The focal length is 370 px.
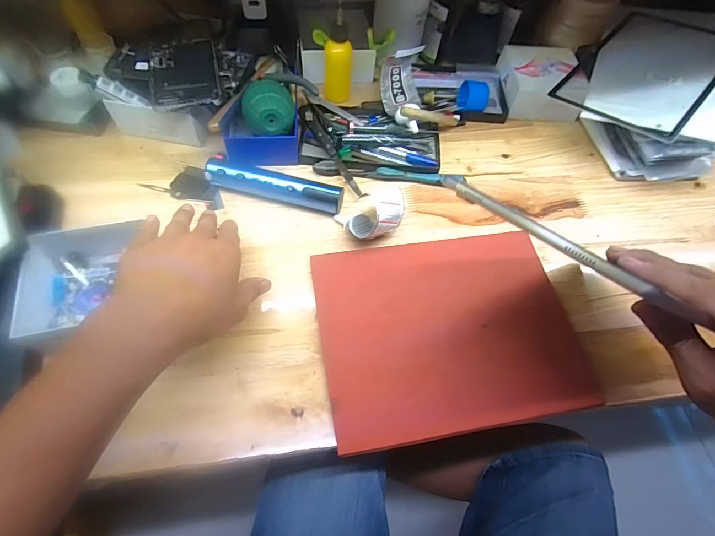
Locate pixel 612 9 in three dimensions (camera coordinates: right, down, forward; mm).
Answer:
(334, -338, 510)

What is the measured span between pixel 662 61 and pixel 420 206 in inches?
14.12

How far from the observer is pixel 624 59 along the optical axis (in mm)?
490

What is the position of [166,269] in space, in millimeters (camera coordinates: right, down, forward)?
(-123, 1, 240)

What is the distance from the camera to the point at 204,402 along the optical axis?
312 millimetres

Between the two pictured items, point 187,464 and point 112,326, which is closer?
point 112,326

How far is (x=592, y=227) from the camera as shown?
1.448ft

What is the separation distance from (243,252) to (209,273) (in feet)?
0.452

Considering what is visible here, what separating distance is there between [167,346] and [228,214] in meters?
0.223

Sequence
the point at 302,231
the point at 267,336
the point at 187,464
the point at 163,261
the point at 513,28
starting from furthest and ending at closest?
the point at 513,28 → the point at 302,231 → the point at 267,336 → the point at 187,464 → the point at 163,261

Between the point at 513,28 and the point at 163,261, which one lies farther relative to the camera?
the point at 513,28

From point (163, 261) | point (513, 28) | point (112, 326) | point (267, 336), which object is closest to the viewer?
point (112, 326)

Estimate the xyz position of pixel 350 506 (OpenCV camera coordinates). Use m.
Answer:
(-0.008, 0.255, 0.382)

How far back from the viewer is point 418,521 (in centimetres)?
77.5

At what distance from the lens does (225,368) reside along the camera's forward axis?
327 mm

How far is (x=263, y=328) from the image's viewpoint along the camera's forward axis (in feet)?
1.147

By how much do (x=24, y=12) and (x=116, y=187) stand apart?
245mm

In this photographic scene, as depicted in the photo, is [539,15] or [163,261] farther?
[539,15]

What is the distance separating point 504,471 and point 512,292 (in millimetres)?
320

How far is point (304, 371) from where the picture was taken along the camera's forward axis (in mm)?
332

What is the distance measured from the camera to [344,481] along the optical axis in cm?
38.9

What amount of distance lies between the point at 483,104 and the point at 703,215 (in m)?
0.301

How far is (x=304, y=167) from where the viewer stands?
1.496 ft
